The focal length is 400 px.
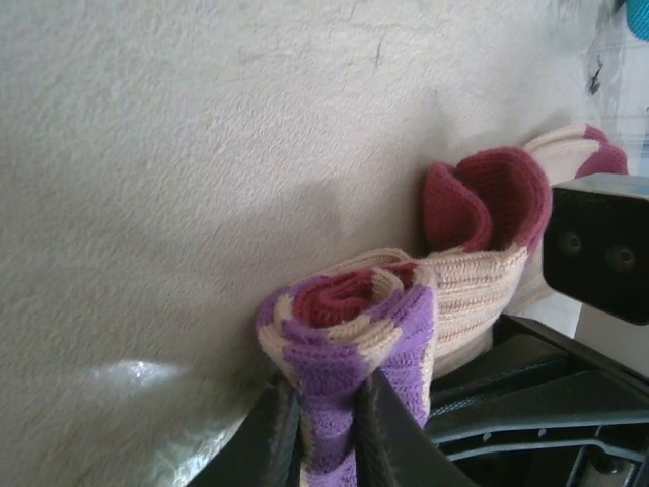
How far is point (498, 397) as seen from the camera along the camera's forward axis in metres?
0.116

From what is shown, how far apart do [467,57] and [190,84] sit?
0.104m

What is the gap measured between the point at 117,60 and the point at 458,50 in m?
0.109

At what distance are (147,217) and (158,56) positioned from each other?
2.8 cm

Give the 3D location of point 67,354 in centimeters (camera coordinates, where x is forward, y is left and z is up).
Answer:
(6.5, 4.2, -1.9)

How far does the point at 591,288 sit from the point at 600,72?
187mm

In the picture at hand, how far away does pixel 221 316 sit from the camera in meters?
0.085

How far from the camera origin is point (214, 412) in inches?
3.48

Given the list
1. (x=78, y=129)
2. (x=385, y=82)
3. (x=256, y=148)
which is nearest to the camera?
(x=78, y=129)

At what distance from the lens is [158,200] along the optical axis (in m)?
0.071

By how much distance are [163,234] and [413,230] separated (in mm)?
83

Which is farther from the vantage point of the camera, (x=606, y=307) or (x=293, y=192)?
(x=606, y=307)

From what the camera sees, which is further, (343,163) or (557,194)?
(557,194)

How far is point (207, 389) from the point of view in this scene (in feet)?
0.282

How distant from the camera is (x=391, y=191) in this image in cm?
11.9

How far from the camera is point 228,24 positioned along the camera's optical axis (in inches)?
2.91

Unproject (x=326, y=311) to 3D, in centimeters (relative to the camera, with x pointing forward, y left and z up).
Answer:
(8.6, -0.1, -1.5)

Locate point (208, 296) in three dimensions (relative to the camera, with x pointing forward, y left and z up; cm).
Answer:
(8.2, 2.3, -1.2)

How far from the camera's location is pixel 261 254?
0.089 meters

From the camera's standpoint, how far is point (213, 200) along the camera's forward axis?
79 mm

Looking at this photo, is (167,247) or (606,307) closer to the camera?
(167,247)

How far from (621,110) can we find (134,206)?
0.366 meters

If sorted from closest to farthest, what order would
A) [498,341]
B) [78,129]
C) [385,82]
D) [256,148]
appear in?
[78,129] < [256,148] < [385,82] < [498,341]
